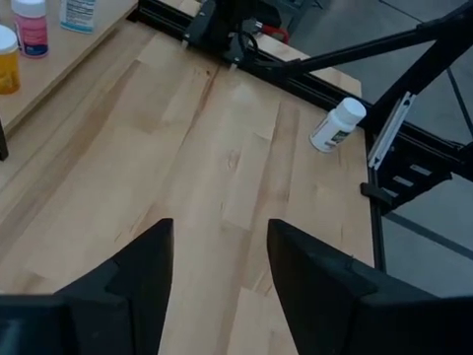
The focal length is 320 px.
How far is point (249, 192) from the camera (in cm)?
47.6
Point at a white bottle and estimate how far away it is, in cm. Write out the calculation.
Position in the image: (345, 116)
Edges: (315, 147), (360, 102)
Size in the image = sqrt((360 - 315)^2 + (147 - 102)^2) = 64 px
Real size: about 10.4 cm
Distance = focal length * real size / size in the image = 320 * 10.4 / 64 = 52.0 cm
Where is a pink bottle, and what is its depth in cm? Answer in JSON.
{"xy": [30, 38], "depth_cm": 40.6}
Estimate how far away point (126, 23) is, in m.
0.62
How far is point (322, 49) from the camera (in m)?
2.75
